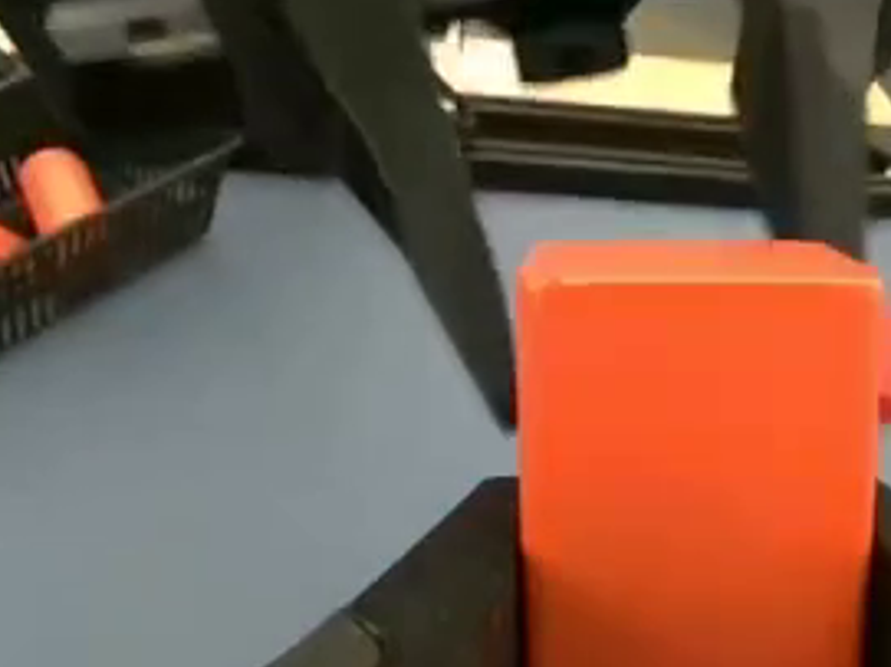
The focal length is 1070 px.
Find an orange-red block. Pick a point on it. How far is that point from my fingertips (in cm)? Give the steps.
Where the fingertips would meet: at (671, 517), depth: about 10.9 cm
Orange-red block: at (698, 343), depth: about 8.2 cm
Forward = object depth - fingertip depth = 8.2 - 10.9 = -2.7 cm
Right of the fingertips: about 0.0 cm
Down from the fingertips: about -1.8 cm
Total distance = sqrt(forward^2 + right^2 + down^2) = sqrt((-2.7)^2 + 0.0^2 + (-1.8)^2) = 3.2 cm
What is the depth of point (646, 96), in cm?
65.0
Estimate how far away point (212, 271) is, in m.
0.483
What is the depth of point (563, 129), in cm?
60.0
